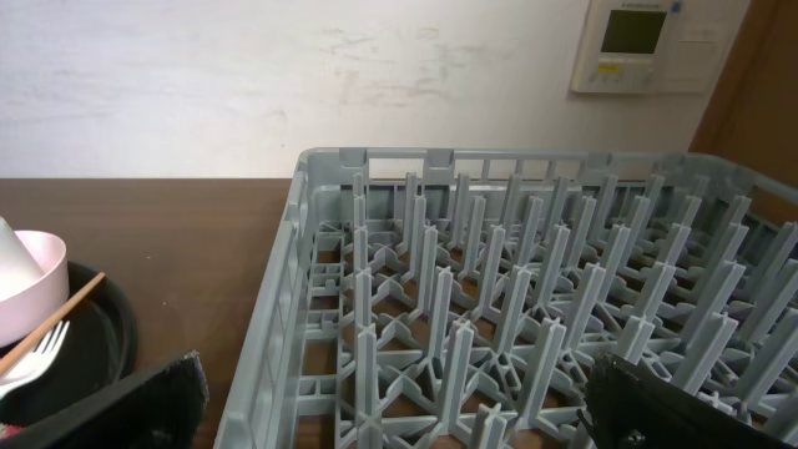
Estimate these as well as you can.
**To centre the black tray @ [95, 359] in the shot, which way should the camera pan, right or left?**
Left.

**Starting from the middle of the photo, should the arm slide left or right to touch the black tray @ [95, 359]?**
Left.

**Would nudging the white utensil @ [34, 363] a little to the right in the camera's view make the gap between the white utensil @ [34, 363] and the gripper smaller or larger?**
Smaller.

